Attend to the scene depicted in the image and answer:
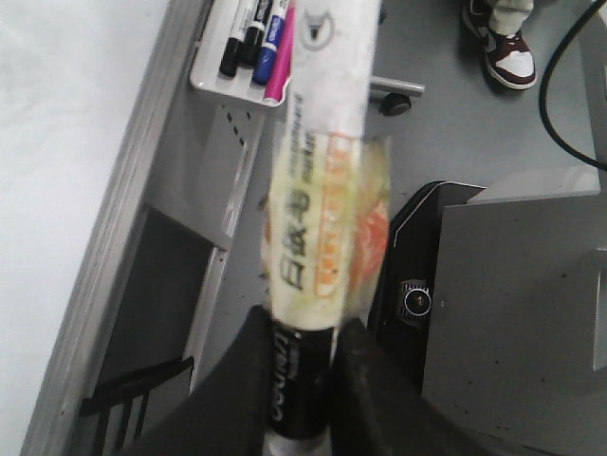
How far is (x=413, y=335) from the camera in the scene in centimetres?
87.5

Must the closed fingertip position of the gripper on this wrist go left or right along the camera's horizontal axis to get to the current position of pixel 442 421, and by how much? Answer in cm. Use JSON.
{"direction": "right", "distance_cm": 2.1}

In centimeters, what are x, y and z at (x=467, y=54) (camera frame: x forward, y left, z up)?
(116.5, -40.3, 38.1)

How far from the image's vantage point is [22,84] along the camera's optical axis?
210 mm

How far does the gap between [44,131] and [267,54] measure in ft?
0.802

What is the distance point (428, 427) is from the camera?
2.67 inches

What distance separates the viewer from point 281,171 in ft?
0.311

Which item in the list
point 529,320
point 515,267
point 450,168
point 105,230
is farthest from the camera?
point 450,168

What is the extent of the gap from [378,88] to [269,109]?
2.341ft

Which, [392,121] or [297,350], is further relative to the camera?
[392,121]

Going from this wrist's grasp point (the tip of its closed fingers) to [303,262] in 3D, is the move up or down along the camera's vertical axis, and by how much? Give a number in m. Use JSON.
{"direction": "up", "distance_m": 0.022}

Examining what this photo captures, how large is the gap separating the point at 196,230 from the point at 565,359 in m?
0.423

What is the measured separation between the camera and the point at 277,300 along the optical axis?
0.100 meters

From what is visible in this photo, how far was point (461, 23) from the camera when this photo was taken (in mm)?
1180

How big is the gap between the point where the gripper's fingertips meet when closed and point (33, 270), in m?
0.159

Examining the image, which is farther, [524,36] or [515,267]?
[524,36]

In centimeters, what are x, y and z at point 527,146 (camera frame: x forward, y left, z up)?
(112.4, -53.3, 14.8)

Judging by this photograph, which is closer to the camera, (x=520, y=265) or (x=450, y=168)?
(x=520, y=265)

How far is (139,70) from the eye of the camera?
0.250m

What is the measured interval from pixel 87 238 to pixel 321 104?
18.7 cm

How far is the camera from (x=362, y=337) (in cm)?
9.6

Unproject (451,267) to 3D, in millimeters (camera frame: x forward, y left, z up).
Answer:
(800, -252, -99)

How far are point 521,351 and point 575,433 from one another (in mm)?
114

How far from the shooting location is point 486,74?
115.5 centimetres

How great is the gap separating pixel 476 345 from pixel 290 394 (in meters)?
0.648

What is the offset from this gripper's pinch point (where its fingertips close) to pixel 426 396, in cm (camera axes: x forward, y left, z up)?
(67.6, -20.6, -28.2)

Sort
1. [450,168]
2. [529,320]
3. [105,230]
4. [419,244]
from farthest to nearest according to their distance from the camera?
[450,168], [419,244], [529,320], [105,230]
